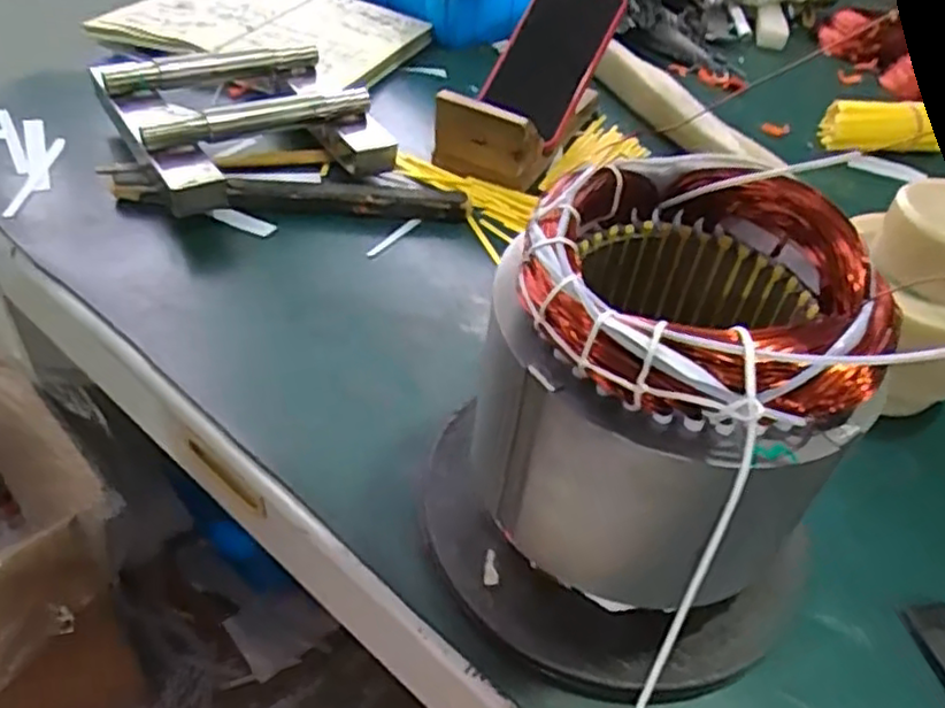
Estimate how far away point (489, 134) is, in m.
0.604
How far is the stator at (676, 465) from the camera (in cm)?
32.4
